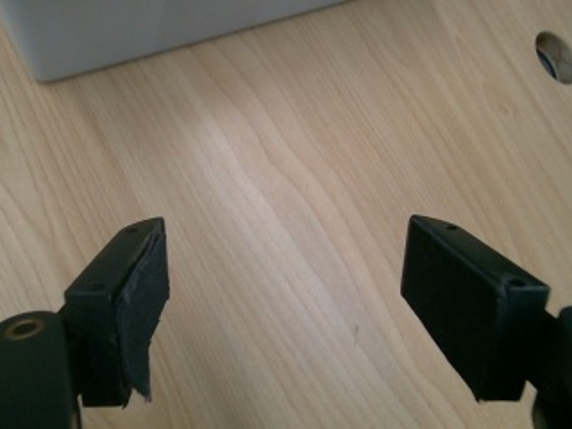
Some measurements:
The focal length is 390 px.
pixel (x=447, y=158) depth value: 25.5 cm
the tray wall at (x=136, y=31) depth value: 16.7 cm
pixel (x=197, y=43) depth value: 20.0 cm
pixel (x=345, y=412) depth value: 19.0 cm
